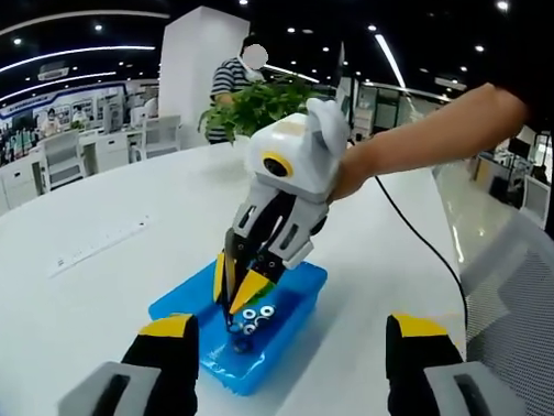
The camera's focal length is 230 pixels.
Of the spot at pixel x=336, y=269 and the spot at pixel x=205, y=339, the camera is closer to the spot at pixel x=205, y=339.
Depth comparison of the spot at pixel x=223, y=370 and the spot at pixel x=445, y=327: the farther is the spot at pixel x=445, y=327.
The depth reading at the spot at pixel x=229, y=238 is 22.3 cm.
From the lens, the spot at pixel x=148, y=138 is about 224.2 cm away.
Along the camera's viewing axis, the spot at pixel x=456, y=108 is 18.4 cm out.
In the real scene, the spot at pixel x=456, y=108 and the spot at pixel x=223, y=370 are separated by 37.1 cm, point to point.
